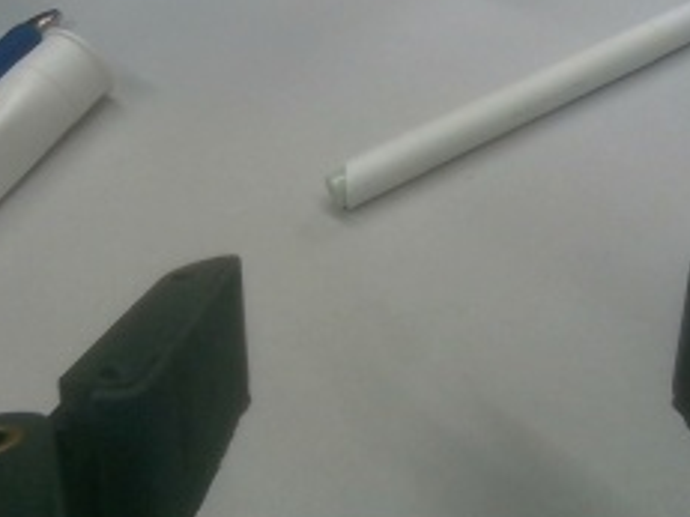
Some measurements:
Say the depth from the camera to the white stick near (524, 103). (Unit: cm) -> 19.4cm, roughly.
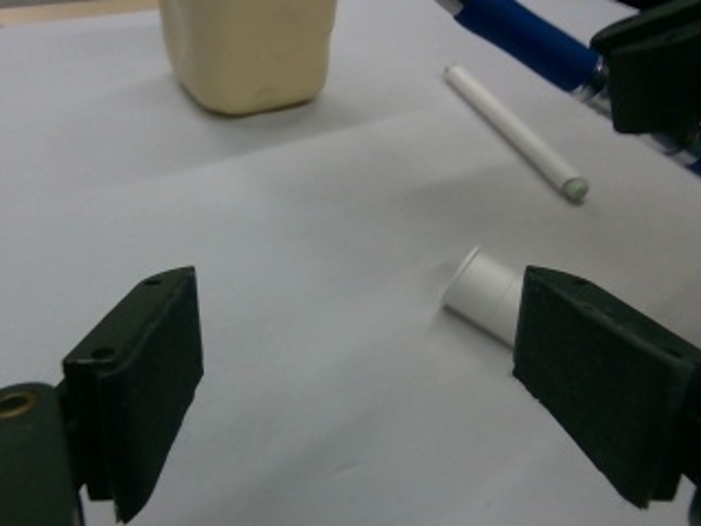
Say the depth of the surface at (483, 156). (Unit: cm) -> 28.2cm, roughly.
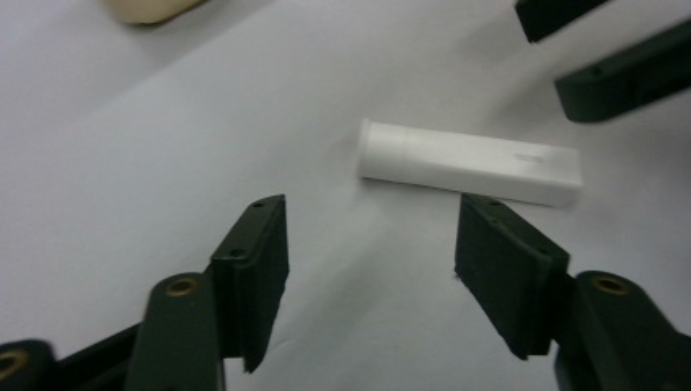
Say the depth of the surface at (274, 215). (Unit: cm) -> 8.9cm, roughly.
